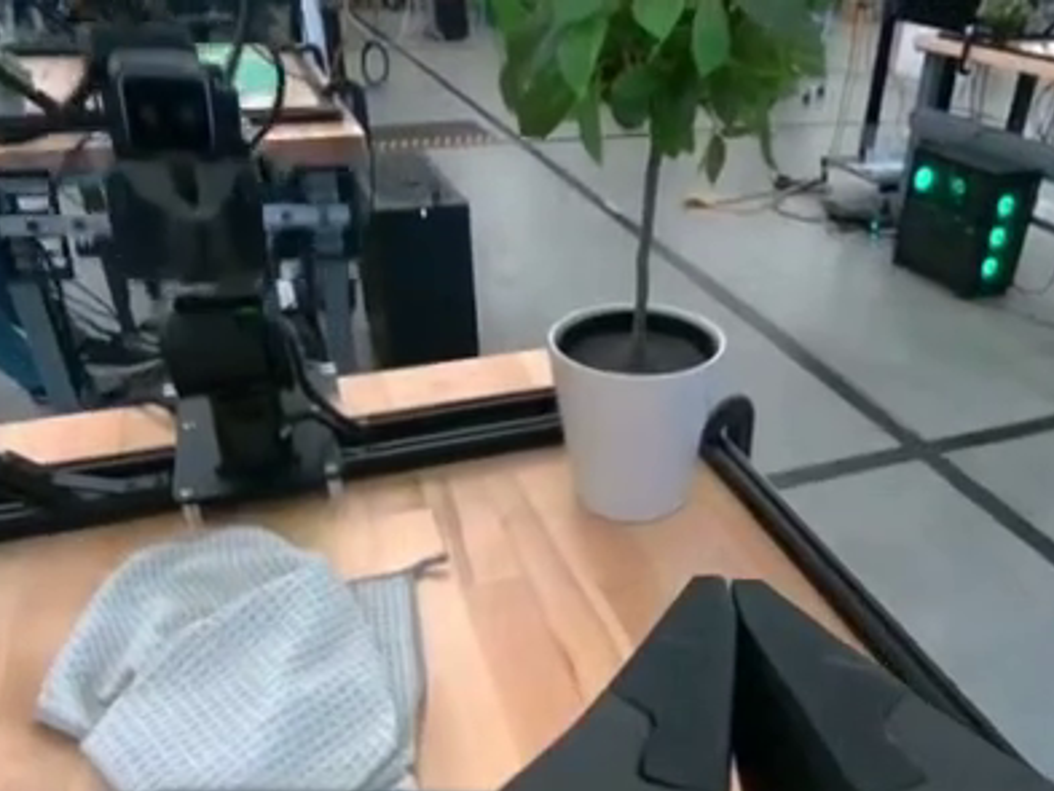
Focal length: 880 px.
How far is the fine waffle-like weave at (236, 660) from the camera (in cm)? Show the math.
True size ≈ 21.5 cm
Edge pixels: (54, 660), (419, 660)
Size in the image = 419 - 54 = 365 px
Distance from the camera = focal length · true size / size in the image = 880 · 21.5 / 365 = 51.8 cm
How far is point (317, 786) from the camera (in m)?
0.468
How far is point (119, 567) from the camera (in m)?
0.600
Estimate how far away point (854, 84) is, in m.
5.115
